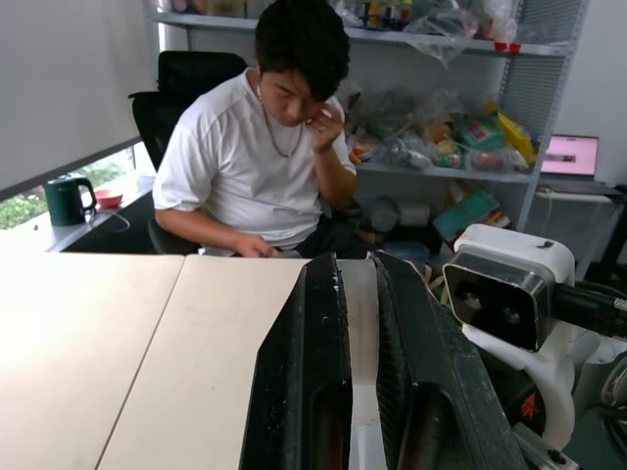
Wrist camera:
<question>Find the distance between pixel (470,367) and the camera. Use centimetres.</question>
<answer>The camera is 6.3 centimetres from pixel (470,367).</answer>
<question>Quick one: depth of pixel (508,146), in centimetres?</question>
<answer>Depth: 149.9 centimetres.</answer>
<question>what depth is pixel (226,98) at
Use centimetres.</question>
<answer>About 88.7 centimetres.</answer>
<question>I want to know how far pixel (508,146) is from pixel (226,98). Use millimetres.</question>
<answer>It comes to 1141 millimetres.</answer>
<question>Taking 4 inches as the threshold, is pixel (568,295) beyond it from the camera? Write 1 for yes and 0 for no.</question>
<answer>1</answer>
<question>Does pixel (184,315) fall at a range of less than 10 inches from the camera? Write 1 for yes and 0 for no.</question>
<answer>0</answer>
